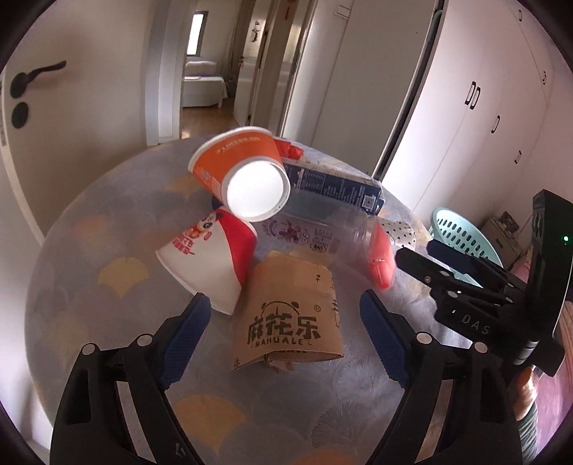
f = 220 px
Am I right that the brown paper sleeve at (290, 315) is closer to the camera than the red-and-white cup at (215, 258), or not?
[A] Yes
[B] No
[A]
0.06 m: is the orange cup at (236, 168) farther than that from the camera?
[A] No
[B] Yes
[B]
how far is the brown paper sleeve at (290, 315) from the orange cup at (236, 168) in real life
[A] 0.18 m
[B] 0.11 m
[B]
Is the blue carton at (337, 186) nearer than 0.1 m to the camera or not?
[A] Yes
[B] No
[B]
